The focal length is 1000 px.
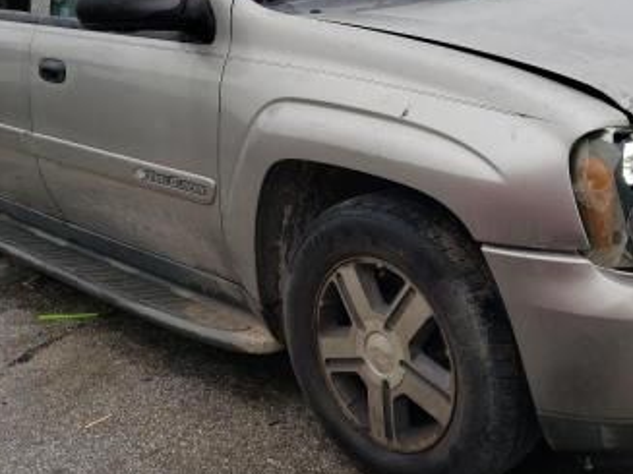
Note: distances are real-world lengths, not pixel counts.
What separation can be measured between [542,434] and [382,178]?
719 mm

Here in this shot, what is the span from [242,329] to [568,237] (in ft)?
4.15

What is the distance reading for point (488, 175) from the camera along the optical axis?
2130 mm

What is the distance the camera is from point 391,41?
2462 millimetres

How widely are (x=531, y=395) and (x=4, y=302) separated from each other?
2949mm

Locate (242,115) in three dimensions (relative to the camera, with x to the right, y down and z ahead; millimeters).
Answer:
(-204, -340, 2787)

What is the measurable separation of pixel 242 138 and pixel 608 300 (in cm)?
118

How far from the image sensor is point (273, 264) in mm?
2939

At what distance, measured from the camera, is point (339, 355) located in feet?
8.76

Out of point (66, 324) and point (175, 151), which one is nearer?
point (175, 151)

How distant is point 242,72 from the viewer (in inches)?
110

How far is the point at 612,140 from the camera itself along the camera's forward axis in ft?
6.70

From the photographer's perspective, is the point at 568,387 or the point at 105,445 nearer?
the point at 568,387

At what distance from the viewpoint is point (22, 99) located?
12.4 feet

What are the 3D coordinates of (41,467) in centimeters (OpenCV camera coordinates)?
(-80, 67, 304)

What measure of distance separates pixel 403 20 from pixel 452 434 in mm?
1070

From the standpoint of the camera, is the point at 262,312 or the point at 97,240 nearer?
the point at 262,312

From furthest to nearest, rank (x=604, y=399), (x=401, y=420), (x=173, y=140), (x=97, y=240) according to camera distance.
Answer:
(x=97, y=240) → (x=173, y=140) → (x=401, y=420) → (x=604, y=399)

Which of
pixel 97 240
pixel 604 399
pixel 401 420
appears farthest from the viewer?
pixel 97 240

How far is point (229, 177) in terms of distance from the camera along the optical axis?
2874 mm

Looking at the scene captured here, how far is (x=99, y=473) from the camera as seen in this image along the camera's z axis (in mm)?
2972

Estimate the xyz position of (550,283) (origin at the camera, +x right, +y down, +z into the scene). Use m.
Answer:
(0.49, 0.10, 2.09)

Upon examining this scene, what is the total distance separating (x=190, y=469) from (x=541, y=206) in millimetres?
1410
